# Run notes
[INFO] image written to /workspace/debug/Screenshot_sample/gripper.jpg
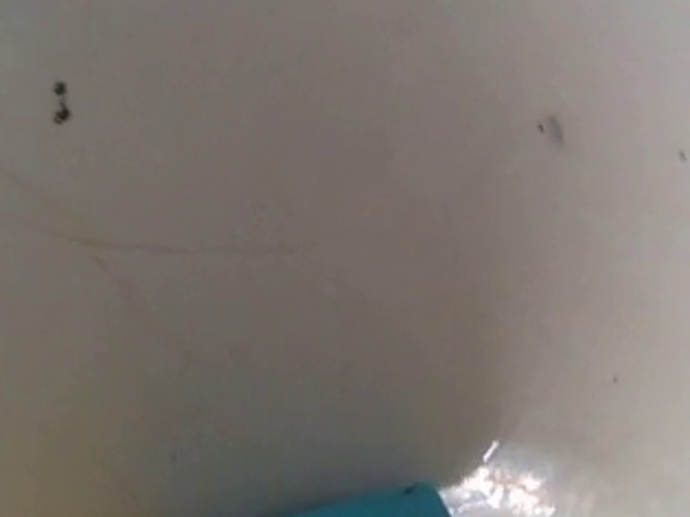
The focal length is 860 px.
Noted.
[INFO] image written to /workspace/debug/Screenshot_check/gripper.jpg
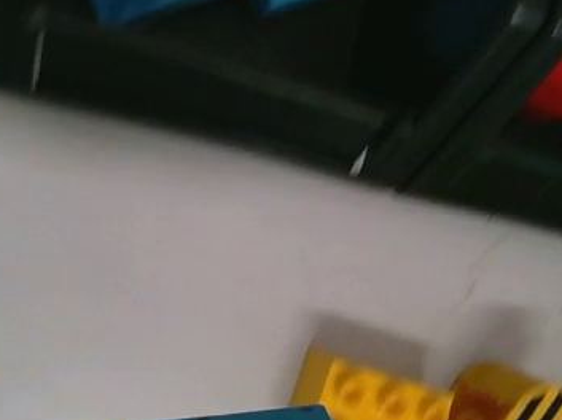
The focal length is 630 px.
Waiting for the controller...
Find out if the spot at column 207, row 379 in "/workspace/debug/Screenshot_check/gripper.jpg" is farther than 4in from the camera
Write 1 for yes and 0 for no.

1

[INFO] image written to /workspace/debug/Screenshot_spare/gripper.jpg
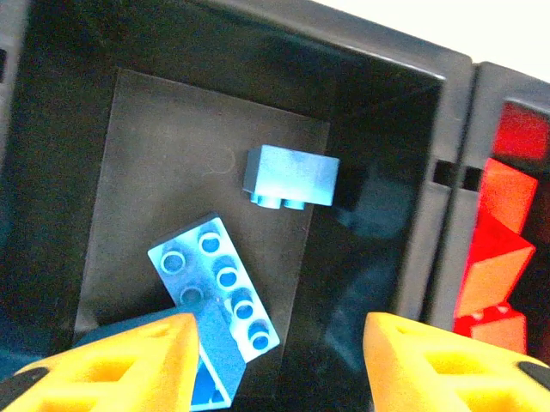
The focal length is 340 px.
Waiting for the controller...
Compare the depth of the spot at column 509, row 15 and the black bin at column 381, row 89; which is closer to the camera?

black bin at column 381, row 89

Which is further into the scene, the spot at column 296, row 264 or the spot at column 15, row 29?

spot at column 296, row 264

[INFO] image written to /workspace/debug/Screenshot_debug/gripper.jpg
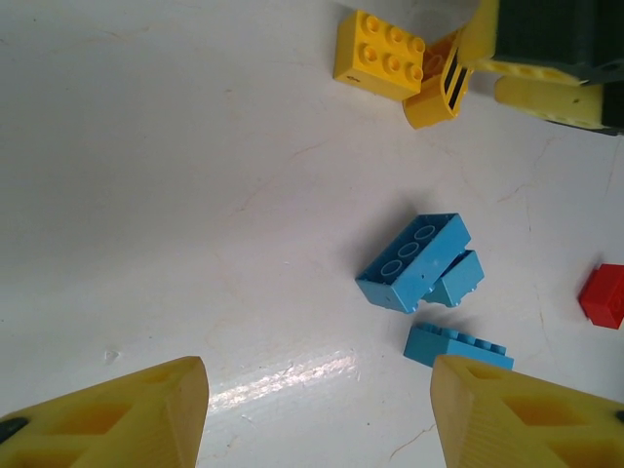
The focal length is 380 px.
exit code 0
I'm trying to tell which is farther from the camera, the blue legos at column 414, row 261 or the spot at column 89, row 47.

blue legos at column 414, row 261

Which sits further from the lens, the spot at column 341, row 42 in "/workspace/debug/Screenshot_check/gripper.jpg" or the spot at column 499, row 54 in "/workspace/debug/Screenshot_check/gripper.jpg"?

spot at column 341, row 42 in "/workspace/debug/Screenshot_check/gripper.jpg"

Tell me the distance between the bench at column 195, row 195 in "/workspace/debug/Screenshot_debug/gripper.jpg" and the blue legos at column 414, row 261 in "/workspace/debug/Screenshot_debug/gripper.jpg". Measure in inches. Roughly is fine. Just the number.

5

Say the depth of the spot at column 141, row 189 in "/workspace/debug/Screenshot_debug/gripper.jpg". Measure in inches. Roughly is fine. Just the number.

7

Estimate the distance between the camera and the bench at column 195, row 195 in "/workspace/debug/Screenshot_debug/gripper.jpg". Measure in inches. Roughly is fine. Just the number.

7

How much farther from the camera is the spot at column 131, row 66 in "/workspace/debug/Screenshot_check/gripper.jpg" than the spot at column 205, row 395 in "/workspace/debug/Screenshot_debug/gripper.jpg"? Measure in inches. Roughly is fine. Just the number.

2

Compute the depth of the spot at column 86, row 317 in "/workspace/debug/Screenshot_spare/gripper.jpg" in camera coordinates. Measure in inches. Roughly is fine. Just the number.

6

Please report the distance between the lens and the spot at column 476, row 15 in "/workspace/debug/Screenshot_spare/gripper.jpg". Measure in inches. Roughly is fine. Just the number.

7

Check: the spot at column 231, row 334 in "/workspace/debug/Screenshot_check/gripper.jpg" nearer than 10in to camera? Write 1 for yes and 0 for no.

1

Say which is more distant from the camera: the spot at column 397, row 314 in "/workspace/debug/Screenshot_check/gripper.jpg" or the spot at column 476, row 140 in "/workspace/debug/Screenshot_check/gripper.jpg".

spot at column 397, row 314 in "/workspace/debug/Screenshot_check/gripper.jpg"

